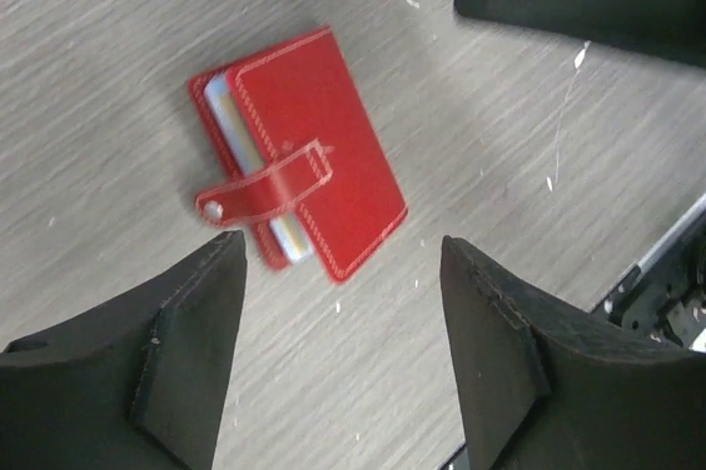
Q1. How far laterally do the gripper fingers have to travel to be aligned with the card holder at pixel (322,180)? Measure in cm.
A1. 0.9 cm left.

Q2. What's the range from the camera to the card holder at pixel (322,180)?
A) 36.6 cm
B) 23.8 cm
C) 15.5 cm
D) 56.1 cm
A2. B

